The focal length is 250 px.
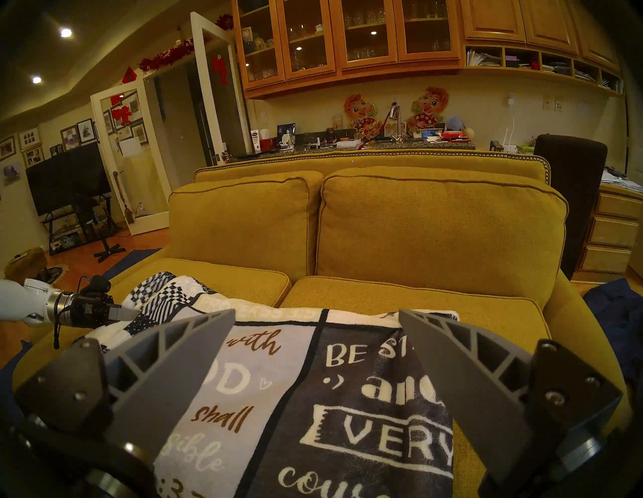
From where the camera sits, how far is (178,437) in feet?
0.762

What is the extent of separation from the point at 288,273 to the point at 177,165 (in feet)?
11.596

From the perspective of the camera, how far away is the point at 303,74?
68.65 inches

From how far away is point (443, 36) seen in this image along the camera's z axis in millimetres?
1324

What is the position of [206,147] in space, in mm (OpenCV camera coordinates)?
(-1655, -1486, 3519)

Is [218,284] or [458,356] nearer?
[458,356]

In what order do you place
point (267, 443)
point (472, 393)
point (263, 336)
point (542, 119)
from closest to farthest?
point (472, 393)
point (267, 443)
point (263, 336)
point (542, 119)

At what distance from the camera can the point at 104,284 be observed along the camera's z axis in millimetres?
460

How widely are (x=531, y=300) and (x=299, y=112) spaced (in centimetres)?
227.6

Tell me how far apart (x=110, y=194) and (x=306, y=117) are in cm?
343.6

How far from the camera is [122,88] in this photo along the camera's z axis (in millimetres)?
2589

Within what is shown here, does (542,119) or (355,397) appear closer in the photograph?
(355,397)

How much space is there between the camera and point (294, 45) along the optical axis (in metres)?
1.699

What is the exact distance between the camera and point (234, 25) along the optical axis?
174.6 centimetres

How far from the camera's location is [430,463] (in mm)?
162

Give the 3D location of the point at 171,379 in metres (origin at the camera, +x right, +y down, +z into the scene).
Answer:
(-0.045, 0.041, 0.068)

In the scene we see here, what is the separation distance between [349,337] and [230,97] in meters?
2.492

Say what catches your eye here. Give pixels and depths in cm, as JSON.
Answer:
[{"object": "blanket", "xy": [313, 399], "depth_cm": 25.9}]
